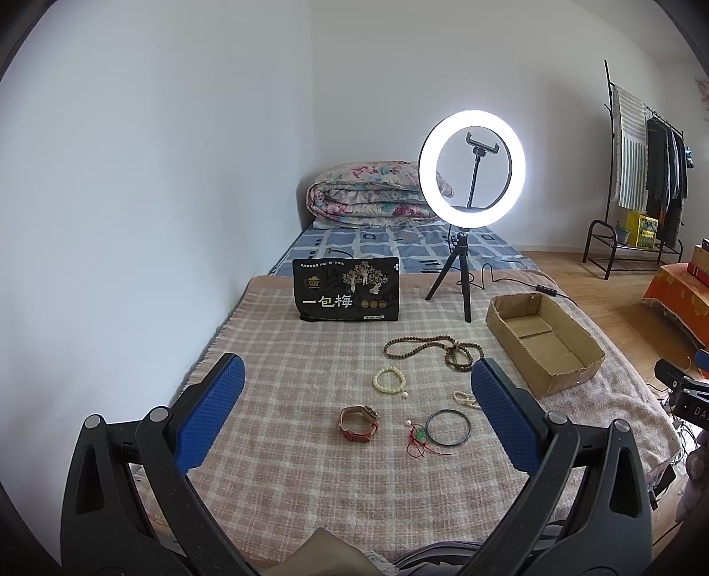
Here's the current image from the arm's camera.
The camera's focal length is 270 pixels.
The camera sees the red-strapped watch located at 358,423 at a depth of 38.0 centimeters.
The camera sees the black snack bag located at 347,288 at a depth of 61.0 centimeters.
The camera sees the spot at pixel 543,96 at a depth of 132.6 centimeters.
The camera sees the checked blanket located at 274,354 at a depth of 52.4 centimeters.
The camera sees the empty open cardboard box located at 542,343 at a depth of 48.3 centimeters.
